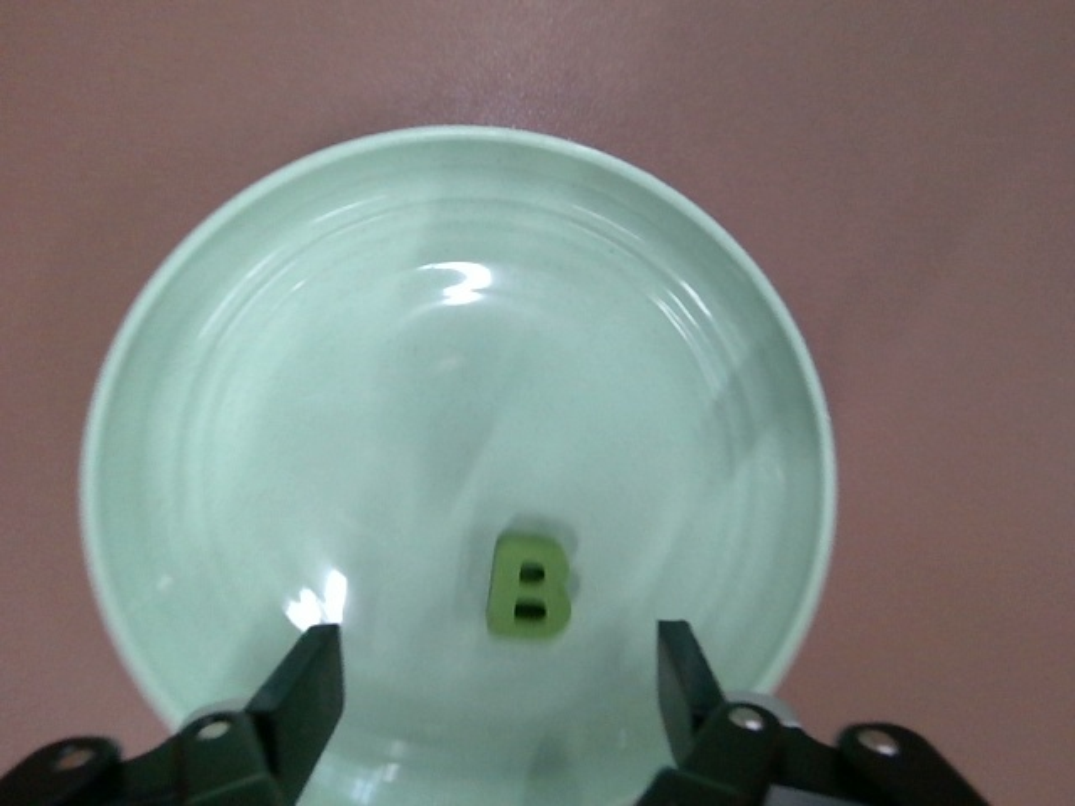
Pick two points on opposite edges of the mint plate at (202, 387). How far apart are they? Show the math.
True size: about 19.4 cm
Opposite edges: (81, 466), (833, 466)
Size in the image = 833 - 81 = 752 px
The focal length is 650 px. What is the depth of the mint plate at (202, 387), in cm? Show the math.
Distance = focal length * true size / size in the image = 650 * 19.4 / 752 = 16.8 cm
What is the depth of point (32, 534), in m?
0.19
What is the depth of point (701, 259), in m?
0.17
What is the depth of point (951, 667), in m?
0.22
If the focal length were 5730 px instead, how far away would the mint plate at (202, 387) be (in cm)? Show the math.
Distance = focal length * true size / size in the image = 5730 * 19.4 / 752 = 147.8 cm
